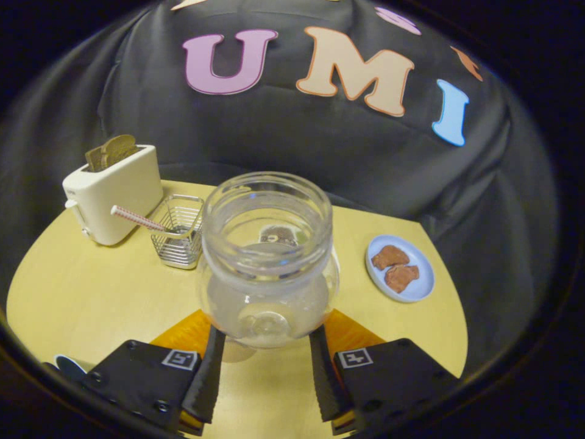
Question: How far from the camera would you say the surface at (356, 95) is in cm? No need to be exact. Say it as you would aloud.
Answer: Forty-four centimetres

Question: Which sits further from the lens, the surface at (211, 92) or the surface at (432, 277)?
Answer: The surface at (211, 92)

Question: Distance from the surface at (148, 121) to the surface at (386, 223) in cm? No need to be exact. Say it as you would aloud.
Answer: Ninety-three centimetres

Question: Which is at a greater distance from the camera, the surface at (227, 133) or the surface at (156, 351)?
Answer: The surface at (227, 133)

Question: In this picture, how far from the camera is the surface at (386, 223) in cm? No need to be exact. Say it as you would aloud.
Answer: Fifty-four centimetres

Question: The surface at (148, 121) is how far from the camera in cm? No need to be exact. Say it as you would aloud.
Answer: Fifty-three centimetres

